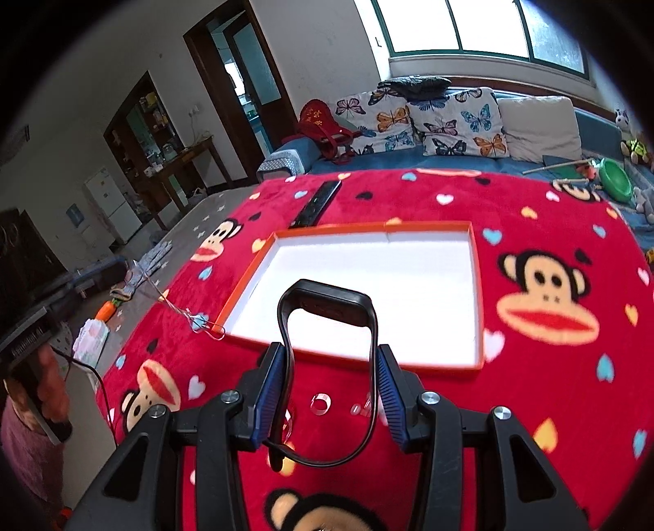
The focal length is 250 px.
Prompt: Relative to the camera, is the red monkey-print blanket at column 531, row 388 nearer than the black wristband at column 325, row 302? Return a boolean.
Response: False

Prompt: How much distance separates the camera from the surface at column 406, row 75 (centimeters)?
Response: Around 151.5 centimeters

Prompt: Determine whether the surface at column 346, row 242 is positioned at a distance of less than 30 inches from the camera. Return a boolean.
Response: True

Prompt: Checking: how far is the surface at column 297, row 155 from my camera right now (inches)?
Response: Around 51.2 inches

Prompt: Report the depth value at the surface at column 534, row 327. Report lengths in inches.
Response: Around 7.3 inches

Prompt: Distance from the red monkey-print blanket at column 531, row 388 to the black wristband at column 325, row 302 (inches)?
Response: Around 7.9 inches

